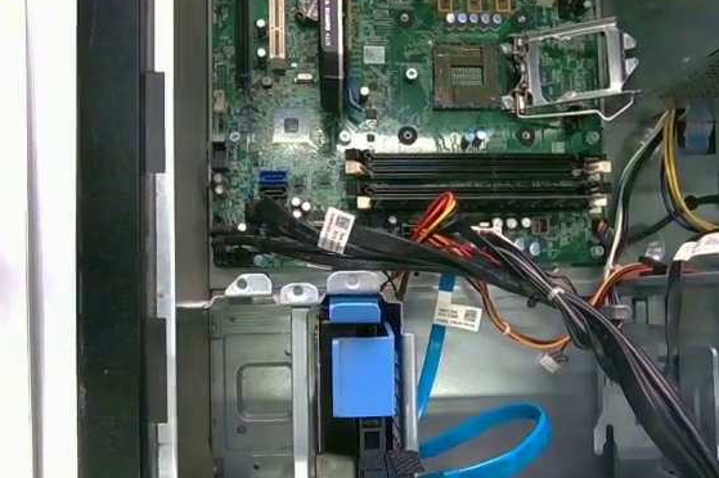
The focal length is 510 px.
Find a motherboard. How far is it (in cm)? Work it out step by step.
Pixel: (377, 86)
Edges: (211, 114), (600, 114)
Span in the image = 600 - 211 = 389 px
True span: about 24.1 cm
Distance from the camera = focal length * true span / span in the image = 510 * 24.1 / 389 = 31.6 cm
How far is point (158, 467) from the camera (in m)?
0.15
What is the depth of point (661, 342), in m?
0.26
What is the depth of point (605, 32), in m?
0.30
